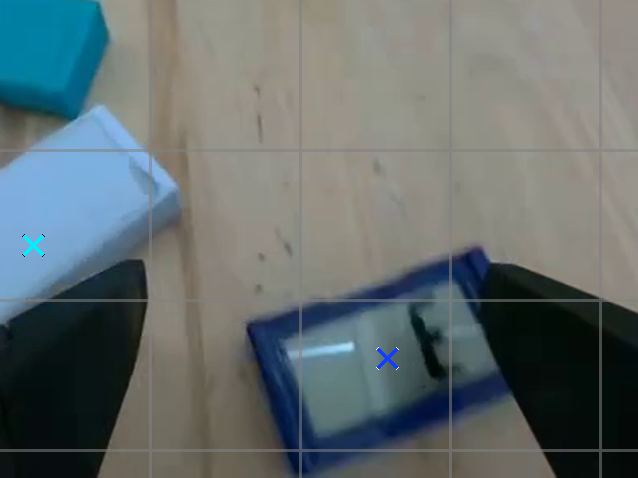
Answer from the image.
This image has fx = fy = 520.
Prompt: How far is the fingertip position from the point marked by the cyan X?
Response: 65 millimeters.

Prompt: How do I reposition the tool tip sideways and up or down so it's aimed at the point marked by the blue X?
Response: Right by 18 millimeters / down by 21 millimeters.

